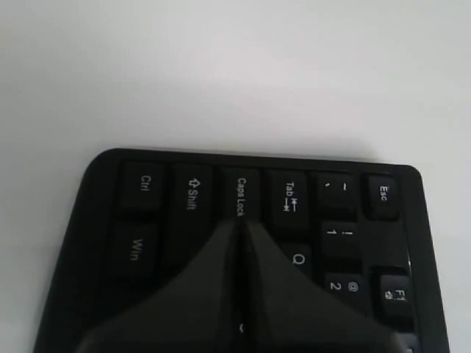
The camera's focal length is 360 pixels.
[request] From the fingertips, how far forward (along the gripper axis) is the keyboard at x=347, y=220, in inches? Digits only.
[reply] 0.9
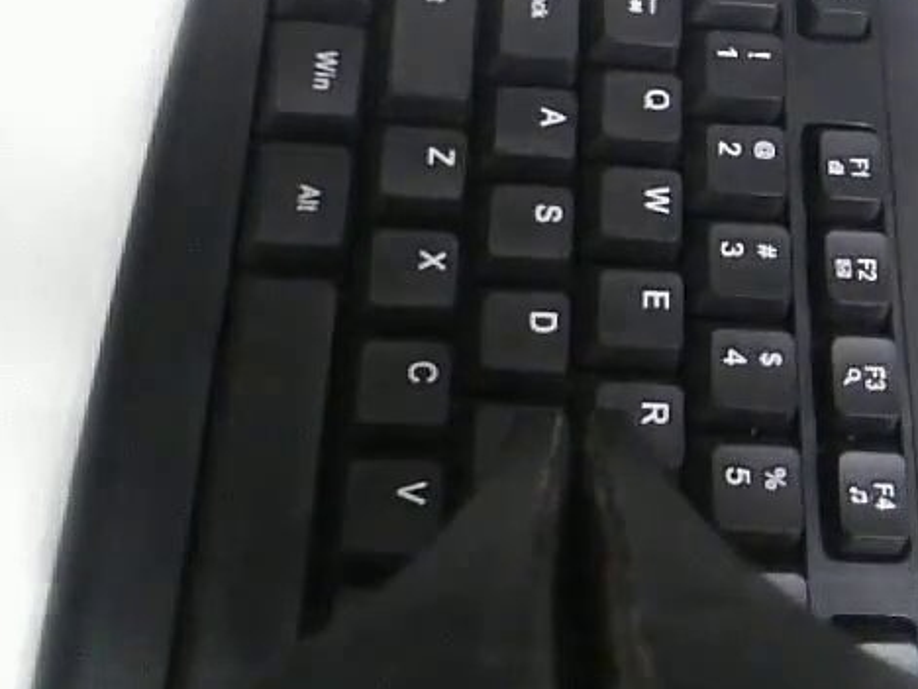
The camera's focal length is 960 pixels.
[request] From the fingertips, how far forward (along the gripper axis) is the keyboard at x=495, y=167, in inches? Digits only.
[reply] 2.5
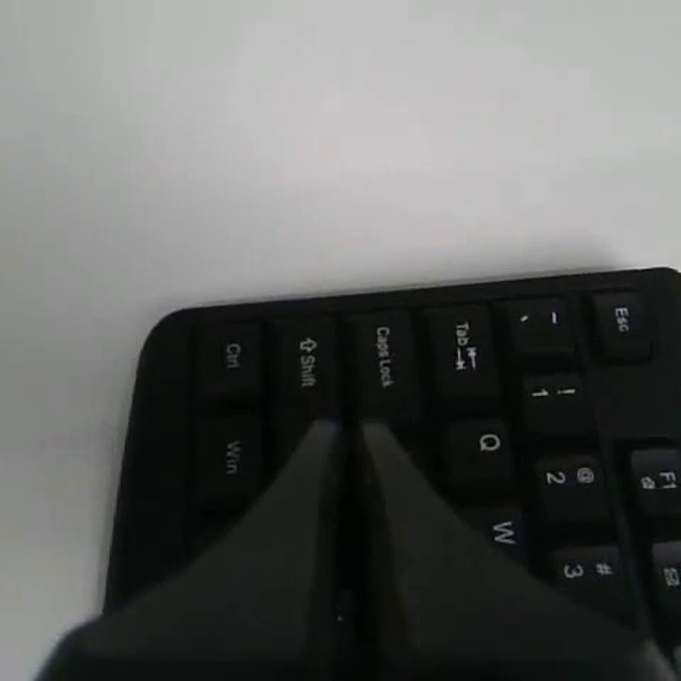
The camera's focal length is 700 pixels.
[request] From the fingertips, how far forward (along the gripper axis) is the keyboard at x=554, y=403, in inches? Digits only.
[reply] 1.7
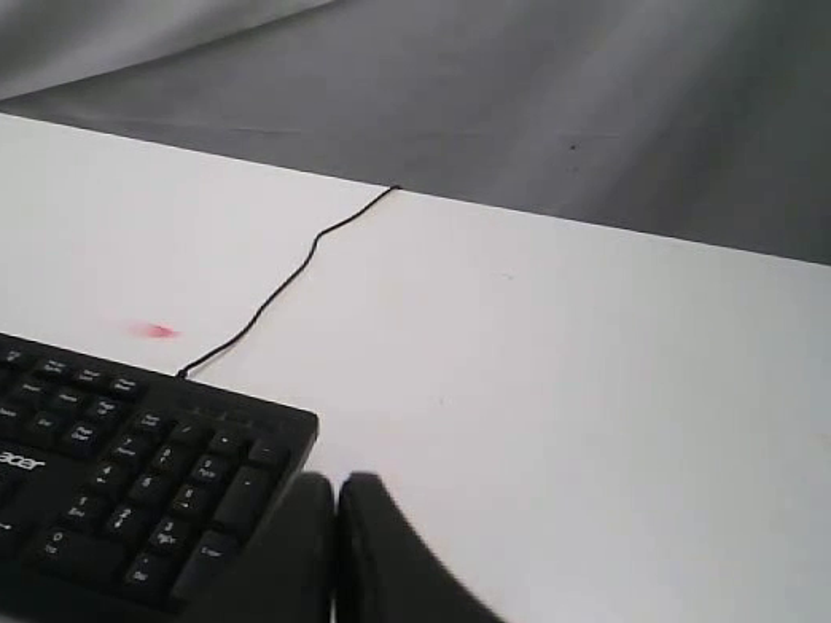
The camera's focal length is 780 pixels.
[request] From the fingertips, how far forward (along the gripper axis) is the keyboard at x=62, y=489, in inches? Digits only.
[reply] 7.7
